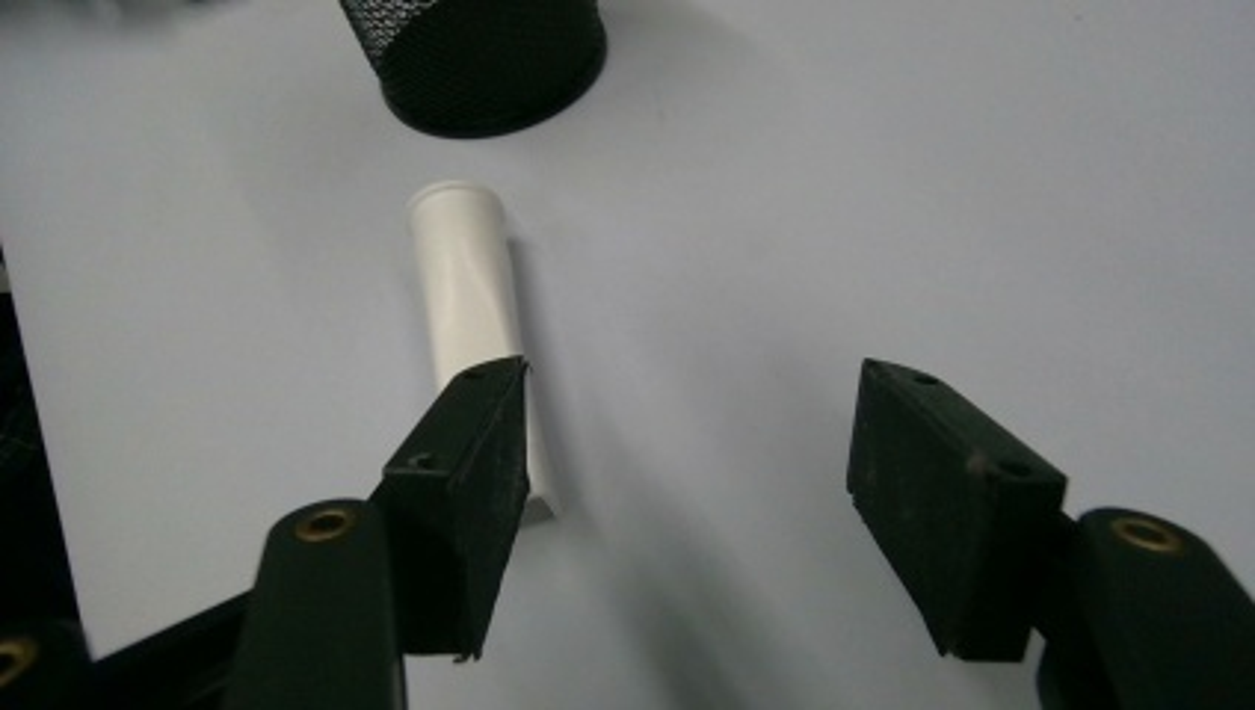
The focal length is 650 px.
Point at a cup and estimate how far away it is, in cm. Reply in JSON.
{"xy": [480, 60], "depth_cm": 19.1}
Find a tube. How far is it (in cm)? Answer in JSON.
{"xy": [472, 306], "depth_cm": 15.2}
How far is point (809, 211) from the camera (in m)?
0.18
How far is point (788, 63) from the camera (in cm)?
21.5
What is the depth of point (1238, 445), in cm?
13.8
